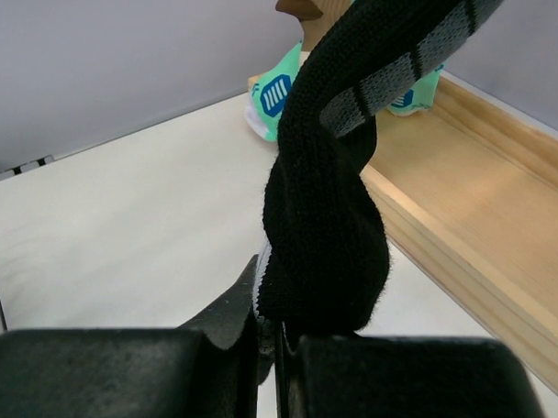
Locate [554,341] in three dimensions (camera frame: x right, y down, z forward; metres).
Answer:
(0.209, 0.100, 0.269)

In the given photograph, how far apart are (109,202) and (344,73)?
39.4 centimetres

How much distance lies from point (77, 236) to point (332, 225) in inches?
14.86

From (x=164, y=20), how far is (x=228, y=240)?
1.087 feet

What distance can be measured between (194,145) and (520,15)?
19.94 inches

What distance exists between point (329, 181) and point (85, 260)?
14.00 inches

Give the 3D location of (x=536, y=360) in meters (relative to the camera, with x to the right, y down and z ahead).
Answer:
(0.209, 0.123, 0.288)

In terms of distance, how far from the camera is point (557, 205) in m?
0.416

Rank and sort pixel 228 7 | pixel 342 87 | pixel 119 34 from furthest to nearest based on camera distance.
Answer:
pixel 228 7 > pixel 119 34 > pixel 342 87

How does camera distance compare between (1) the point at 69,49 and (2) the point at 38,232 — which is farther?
(1) the point at 69,49

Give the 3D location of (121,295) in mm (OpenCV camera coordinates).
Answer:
(-147, 81, 331)

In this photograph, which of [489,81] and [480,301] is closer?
[480,301]

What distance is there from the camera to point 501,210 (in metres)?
0.410

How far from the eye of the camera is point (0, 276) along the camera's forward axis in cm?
34.0

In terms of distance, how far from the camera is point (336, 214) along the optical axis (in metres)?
0.069

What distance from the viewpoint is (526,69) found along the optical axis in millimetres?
546

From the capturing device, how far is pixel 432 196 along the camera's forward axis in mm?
421

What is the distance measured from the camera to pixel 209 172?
1.451ft

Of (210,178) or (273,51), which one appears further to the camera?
(273,51)

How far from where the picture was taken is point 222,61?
0.587 metres

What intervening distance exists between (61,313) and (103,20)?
1.173ft

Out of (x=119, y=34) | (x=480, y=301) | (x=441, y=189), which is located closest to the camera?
(x=480, y=301)

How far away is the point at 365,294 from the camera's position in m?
0.070
